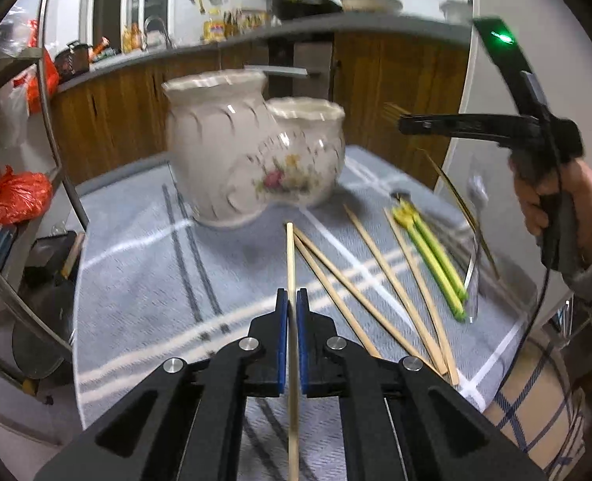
Tell me the distance from the viewpoint to the point at (379, 350).
(1) 0.262 metres
(2) 0.140 metres
(3) 0.489 metres
=> 2
Estimate the distance from the camera to the point at (351, 337).
(1) 0.053 metres
(2) 0.088 metres
(3) 0.147 metres
=> 3
Tell me which of the point at (377, 108) and the point at (331, 407) is more distant from the lens.
(1) the point at (377, 108)
(2) the point at (331, 407)
=> 1
From where the camera stands, is the point at (415, 176) or the point at (366, 307) closer?
(1) the point at (415, 176)
(2) the point at (366, 307)
=> 2
